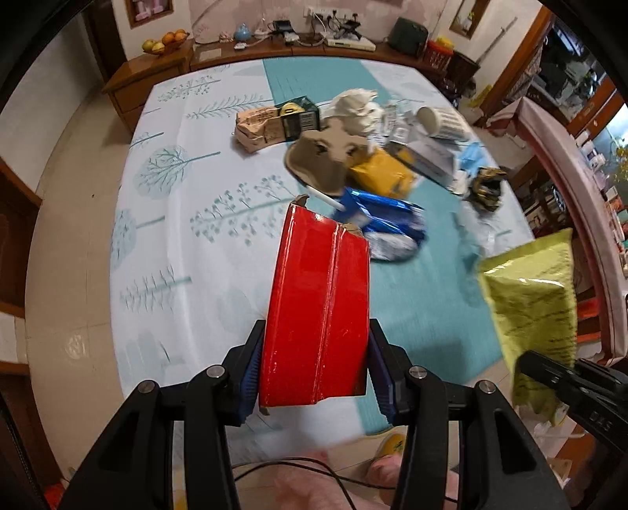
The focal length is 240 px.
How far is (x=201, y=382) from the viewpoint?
0.218ft

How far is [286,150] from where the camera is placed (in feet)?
0.93

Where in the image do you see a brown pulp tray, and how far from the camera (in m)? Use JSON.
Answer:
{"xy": [321, 164], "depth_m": 0.249}

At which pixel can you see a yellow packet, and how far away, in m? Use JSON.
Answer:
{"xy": [384, 175], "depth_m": 0.259}

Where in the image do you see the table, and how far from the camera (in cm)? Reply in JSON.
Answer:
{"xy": [176, 243], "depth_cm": 22.9}

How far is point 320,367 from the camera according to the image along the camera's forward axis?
88 mm

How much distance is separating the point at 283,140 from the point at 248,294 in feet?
0.67

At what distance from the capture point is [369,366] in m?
0.10

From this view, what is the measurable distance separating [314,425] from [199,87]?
0.55 metres

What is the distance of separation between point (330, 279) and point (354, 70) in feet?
1.73

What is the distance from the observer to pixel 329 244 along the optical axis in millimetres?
101

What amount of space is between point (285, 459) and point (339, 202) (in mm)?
264

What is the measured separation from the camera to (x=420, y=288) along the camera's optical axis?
0.24 m

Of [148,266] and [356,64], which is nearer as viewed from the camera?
[148,266]

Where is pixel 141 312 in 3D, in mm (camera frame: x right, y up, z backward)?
(-178, -49, -201)

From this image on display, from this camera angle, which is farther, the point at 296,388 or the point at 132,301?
the point at 132,301

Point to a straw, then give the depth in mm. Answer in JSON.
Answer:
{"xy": [324, 197], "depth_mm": 236}

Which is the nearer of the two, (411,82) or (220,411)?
(220,411)

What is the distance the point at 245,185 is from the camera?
261 millimetres

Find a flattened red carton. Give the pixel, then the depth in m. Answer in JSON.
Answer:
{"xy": [317, 309], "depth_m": 0.093}

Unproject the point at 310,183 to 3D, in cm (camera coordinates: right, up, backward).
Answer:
(-0.4, 9.3, -26.6)

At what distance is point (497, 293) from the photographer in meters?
0.13
